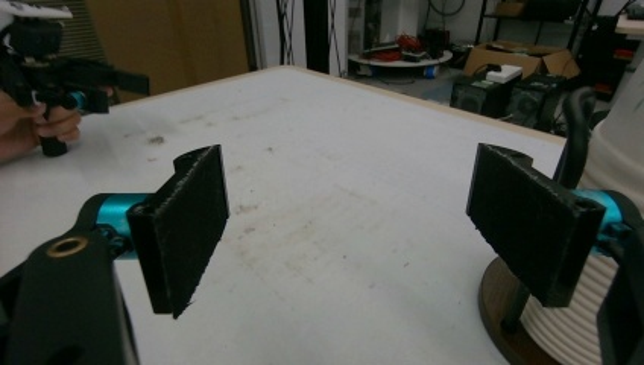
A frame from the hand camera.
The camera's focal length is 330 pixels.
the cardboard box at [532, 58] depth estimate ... 211.1 cm
